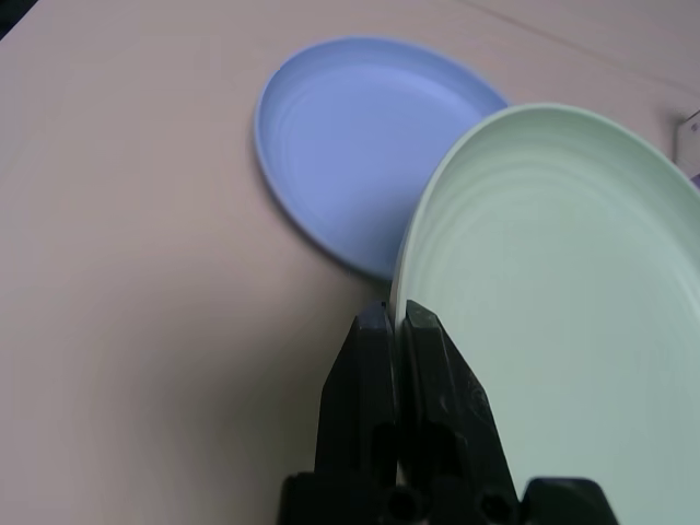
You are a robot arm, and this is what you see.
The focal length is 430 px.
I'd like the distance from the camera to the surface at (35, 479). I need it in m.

From the lens, the surface at (35, 479) is about 0.168 metres away.

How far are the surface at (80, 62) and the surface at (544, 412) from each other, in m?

The 3D distance between the surface at (80, 62) and the surface at (544, 412) comes to 0.312 metres.

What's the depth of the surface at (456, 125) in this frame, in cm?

Seen from the camera, the surface at (456, 125) lies at a depth of 30.6 centimetres.

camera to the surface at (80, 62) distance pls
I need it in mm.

The camera sees the surface at (80, 62) at a depth of 258 millimetres.

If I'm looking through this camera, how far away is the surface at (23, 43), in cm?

The distance between the lens and the surface at (23, 43) is 25.5 centimetres.

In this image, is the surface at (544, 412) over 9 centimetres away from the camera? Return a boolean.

True

